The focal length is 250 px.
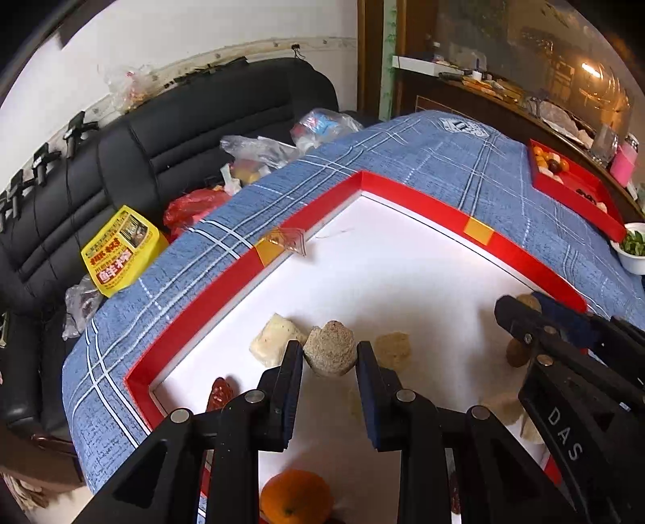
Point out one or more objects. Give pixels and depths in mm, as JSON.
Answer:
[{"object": "big red tray", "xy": [242, 278], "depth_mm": 159}, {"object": "pale cream block", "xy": [274, 339], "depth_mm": 124}, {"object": "orange", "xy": [296, 498], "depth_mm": 75}, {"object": "dark red fruit", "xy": [220, 394], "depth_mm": 117}, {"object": "grey-brown speckled chunk", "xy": [330, 350], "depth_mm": 109}]

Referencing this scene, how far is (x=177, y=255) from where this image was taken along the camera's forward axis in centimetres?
18.4

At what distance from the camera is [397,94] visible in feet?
2.736

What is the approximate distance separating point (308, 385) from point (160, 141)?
0.949 meters

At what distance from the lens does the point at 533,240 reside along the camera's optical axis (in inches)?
7.95

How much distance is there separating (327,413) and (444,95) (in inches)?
40.69

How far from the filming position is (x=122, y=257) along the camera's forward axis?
48.4 centimetres

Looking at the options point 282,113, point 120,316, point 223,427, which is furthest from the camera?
point 282,113

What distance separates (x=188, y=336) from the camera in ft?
0.453

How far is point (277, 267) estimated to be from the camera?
18.0 centimetres

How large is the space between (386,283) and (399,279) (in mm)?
10

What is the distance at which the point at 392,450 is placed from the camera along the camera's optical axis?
2.59 inches

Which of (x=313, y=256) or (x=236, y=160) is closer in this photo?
(x=313, y=256)

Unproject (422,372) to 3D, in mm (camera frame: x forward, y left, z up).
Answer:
(134, -59, -52)

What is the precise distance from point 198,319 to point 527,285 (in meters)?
0.262

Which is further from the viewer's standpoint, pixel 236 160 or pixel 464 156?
pixel 236 160

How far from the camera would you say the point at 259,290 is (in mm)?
169

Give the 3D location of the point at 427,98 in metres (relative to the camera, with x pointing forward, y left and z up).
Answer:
(0.718, -0.412, 0.748)
